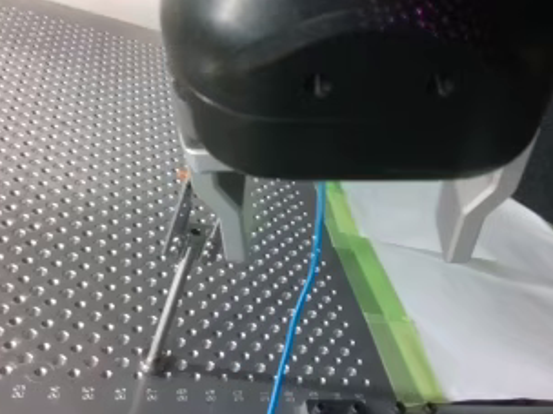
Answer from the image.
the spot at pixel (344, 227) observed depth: 0.617 meters
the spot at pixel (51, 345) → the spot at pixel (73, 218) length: 0.136 meters
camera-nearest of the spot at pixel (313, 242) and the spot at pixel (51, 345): the spot at pixel (51, 345)
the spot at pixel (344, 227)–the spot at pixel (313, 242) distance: 0.060 meters
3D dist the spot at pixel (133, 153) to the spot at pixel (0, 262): 0.208 meters
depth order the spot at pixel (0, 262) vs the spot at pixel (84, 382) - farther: the spot at pixel (0, 262)
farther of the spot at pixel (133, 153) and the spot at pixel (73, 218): the spot at pixel (133, 153)
